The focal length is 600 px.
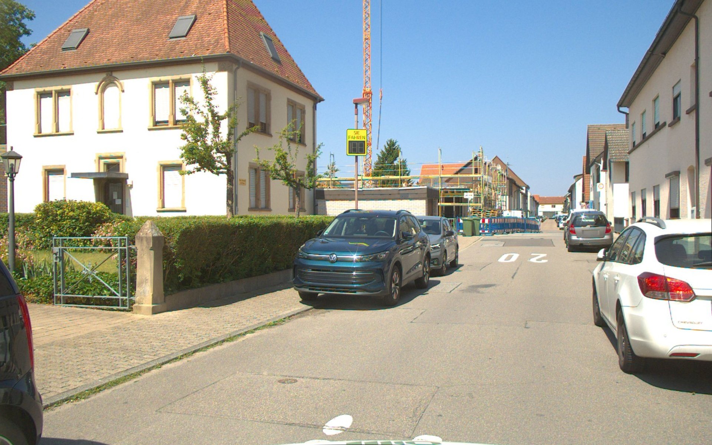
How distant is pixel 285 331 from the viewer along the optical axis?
847 cm

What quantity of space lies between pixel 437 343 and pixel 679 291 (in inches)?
116

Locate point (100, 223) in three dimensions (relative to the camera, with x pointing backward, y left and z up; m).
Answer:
(-23.53, 10.28, -0.18)

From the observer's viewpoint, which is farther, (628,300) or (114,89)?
(114,89)

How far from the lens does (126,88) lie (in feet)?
86.8

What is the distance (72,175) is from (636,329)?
88.8 feet

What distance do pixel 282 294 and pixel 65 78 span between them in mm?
20984

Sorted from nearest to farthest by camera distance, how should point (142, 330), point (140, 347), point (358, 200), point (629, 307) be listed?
1. point (629, 307)
2. point (140, 347)
3. point (142, 330)
4. point (358, 200)

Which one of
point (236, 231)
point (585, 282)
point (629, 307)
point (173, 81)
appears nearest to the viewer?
point (629, 307)

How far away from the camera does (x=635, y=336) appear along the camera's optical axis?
574cm

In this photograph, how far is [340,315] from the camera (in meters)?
9.83

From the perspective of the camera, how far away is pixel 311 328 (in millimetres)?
8631

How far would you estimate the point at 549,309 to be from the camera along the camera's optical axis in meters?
10.0

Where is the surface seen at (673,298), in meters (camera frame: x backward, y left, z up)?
(-5.31, -2.77, -0.67)

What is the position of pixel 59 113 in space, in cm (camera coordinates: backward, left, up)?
(-2779, 1402, 467)

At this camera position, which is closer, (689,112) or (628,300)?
(628,300)

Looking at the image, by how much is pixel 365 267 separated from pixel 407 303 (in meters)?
1.34

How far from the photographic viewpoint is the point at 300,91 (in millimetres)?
31619

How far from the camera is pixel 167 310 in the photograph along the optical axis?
934 centimetres

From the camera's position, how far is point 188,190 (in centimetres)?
2549

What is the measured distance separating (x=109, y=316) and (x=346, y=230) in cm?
527

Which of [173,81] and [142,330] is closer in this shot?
[142,330]

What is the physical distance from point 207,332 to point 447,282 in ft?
24.1
